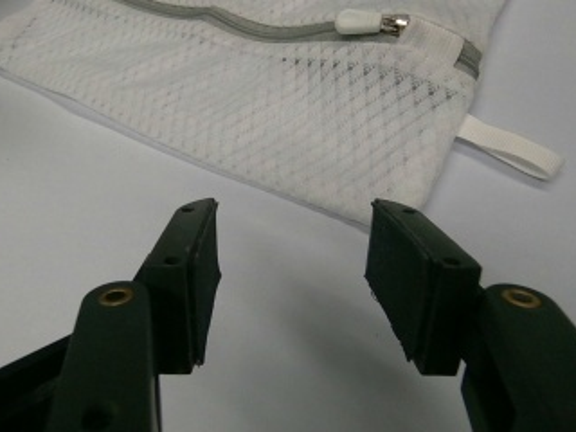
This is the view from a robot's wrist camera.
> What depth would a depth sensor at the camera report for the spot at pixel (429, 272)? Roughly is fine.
7 cm
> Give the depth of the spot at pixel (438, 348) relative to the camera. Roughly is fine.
8 cm
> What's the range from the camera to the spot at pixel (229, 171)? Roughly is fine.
16 cm
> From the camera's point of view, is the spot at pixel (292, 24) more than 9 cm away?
Yes
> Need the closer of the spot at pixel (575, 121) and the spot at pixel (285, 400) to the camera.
The spot at pixel (285, 400)
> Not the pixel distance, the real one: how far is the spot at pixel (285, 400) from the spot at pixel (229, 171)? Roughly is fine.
9 cm
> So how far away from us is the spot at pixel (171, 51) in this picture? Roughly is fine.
21 cm
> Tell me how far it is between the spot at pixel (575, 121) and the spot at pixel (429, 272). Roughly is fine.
12 cm
